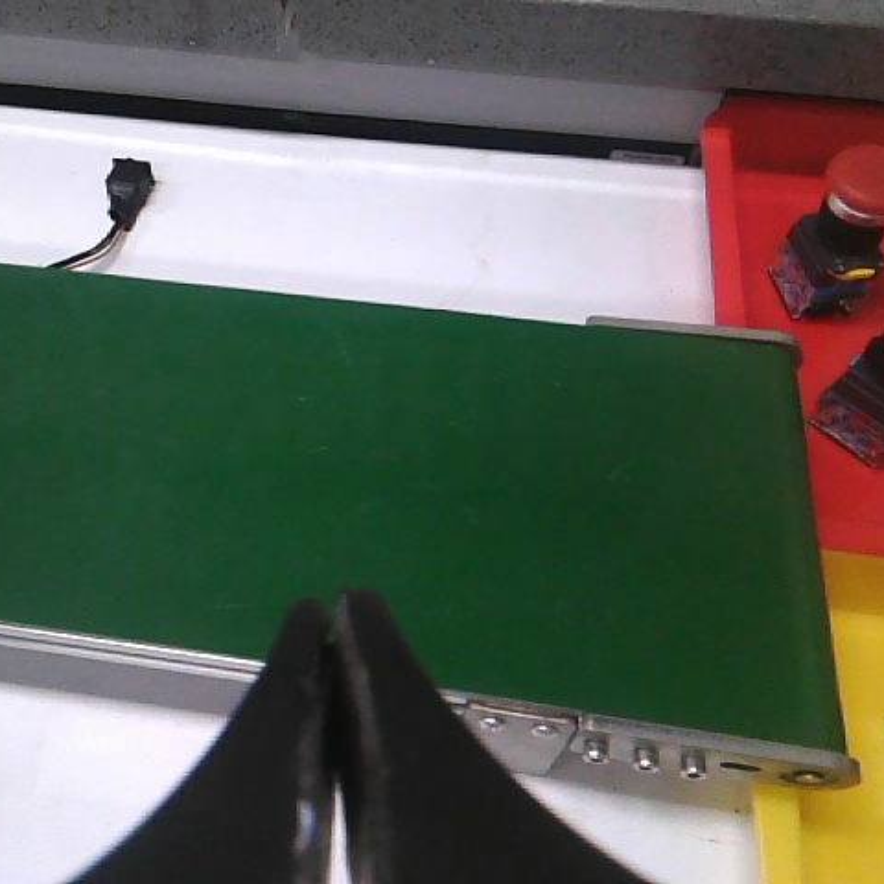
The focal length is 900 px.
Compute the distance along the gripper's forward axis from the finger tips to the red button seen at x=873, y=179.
283 mm.

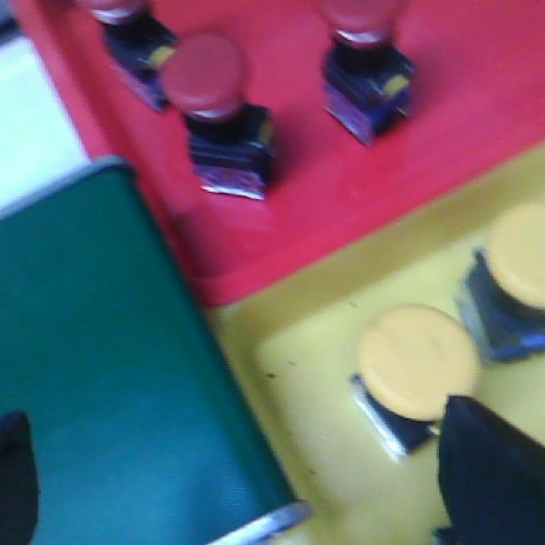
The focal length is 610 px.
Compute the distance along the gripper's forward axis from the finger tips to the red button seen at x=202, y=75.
173 mm.

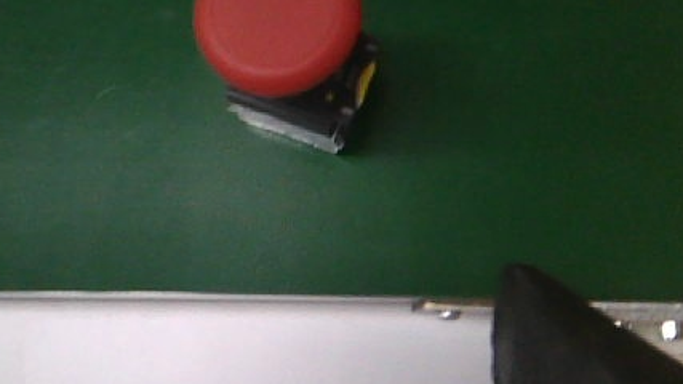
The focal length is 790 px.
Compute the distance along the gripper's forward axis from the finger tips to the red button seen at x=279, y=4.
74 mm.

